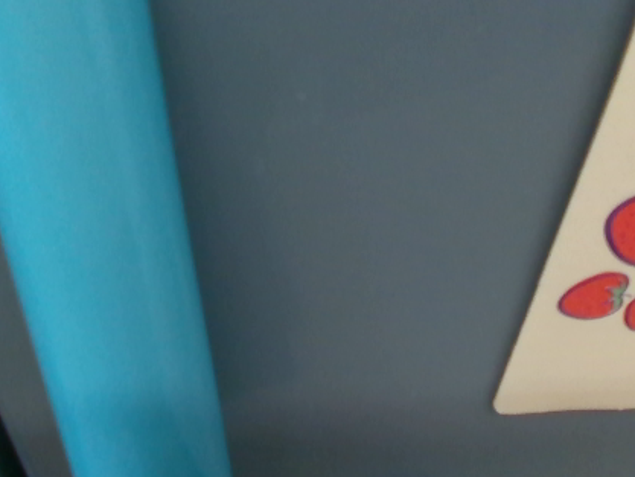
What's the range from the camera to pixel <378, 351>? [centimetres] ~14.6 centimetres
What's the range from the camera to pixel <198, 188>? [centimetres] ~12.3 centimetres
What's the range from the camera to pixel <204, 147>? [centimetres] ~12.1 centimetres
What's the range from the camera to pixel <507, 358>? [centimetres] ~15.3 centimetres
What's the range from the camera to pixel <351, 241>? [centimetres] ~13.4 centimetres
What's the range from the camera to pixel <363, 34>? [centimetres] ~11.7 centimetres
